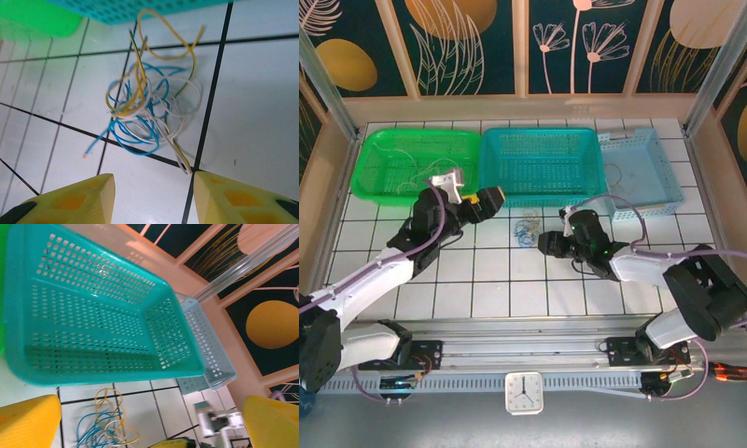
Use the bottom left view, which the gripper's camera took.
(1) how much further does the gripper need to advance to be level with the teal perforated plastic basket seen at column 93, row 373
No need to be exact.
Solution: I'd say 0.10 m.
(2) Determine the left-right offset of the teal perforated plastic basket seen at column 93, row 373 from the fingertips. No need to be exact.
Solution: That's 0.06 m left.
